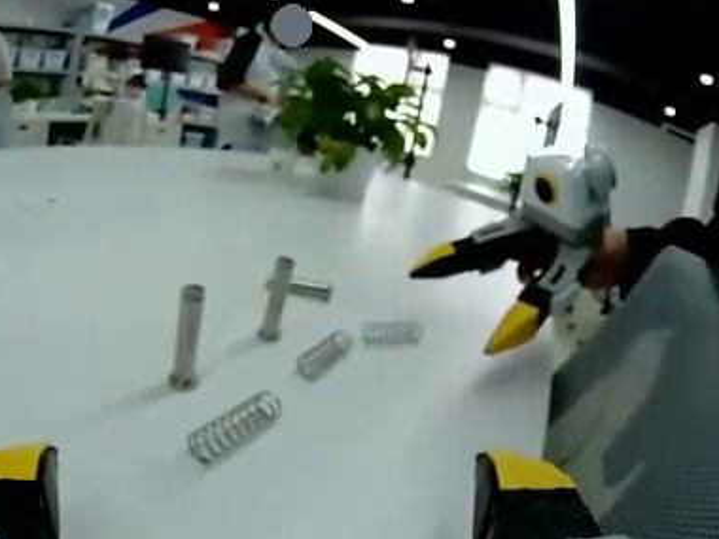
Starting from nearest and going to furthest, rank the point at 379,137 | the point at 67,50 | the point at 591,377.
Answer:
the point at 591,377, the point at 379,137, the point at 67,50

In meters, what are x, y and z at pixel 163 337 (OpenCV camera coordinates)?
(-0.125, 0.045, 0.234)

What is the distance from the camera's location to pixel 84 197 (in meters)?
0.471

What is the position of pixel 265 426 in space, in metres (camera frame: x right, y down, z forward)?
(-0.046, 0.081, 0.191)

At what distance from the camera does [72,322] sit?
0.691ft

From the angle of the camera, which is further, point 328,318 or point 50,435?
point 328,318

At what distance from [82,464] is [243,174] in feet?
2.993

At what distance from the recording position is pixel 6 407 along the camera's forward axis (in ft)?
0.415

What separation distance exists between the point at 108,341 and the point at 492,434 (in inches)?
9.89

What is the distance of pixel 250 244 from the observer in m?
0.459

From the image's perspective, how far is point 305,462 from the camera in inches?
6.91

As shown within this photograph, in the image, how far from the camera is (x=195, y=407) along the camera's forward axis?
0.185 metres

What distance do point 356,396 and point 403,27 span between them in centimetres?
547.4

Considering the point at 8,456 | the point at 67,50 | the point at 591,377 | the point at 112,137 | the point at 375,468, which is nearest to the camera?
the point at 8,456

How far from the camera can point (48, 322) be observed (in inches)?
7.85

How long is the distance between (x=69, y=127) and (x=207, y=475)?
323.4cm

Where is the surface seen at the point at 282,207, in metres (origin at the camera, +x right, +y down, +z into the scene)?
(-0.135, -0.112, 0.698)

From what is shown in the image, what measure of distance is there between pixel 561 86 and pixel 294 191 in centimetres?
494.0

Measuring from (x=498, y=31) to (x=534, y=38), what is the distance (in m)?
0.453

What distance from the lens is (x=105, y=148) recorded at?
3.159 feet

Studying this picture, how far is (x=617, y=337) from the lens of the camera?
0.301 meters

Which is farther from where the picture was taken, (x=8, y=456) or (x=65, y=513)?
(x=65, y=513)

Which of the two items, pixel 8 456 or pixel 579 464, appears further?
pixel 579 464
